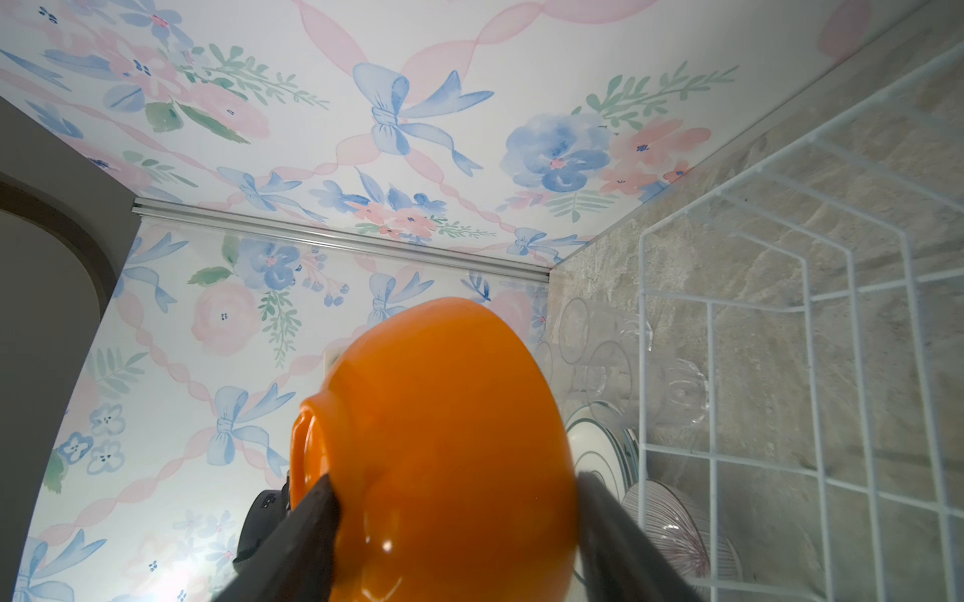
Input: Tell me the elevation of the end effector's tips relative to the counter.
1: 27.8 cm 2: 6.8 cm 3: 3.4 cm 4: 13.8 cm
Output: 1
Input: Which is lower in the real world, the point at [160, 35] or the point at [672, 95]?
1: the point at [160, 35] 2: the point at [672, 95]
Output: 2
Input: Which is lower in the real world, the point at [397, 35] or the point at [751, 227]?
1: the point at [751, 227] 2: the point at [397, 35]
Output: 1
